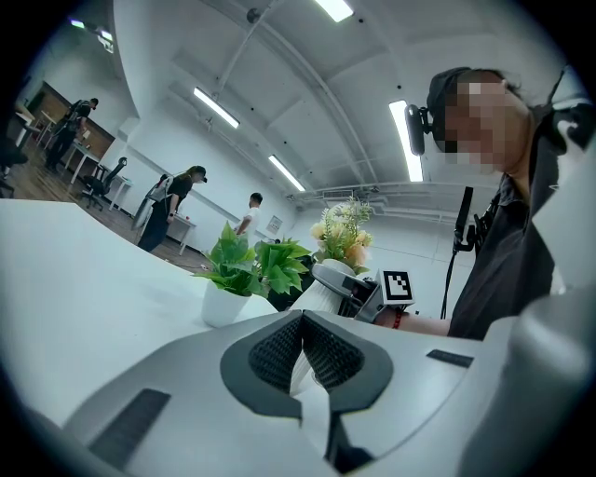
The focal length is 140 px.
1. Where in the image can you see the held vase? (Use absent if it's out of view.)
(313,296)
